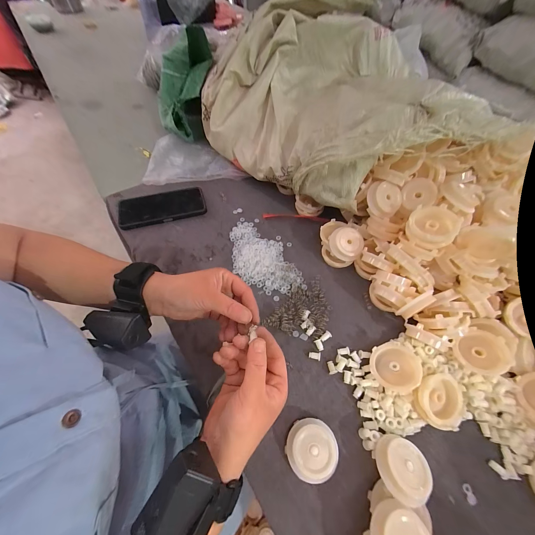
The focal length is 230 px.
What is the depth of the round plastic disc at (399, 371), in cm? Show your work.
Edges: (397, 342), (397, 393)
Actual size ≈ 6.9 cm
Size in pixels = 393 − 342 = 51 px
Distance from the camera = focal length × actual size ÷ size in pixels = 230 × 6.9 ÷ 51 = 31.1 cm
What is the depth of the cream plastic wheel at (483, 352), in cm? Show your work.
Edges: (453, 352), (510, 352)
Actual size ≈ 7.5 cm
Size in pixels = 510 − 453 = 57 px
Distance from the camera = focal length × actual size ÷ size in pixels = 230 × 7.5 ÷ 57 = 30.3 cm
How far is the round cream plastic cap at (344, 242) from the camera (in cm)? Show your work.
Edges: (346, 226), (346, 261)
Actual size ≈ 6.0 cm
Size in pixels = 261 − 226 = 35 px
Distance from the camera = focal length × actual size ÷ size in pixels = 230 × 6.0 ÷ 35 = 39.4 cm
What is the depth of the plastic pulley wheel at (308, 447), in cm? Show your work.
Edges: (311, 417), (311, 484)
Actual size ≈ 7.7 cm
Size in pixels = 484 − 417 = 67 px
Distance from the camera = focal length × actual size ÷ size in pixels = 230 × 7.7 ÷ 67 = 26.4 cm
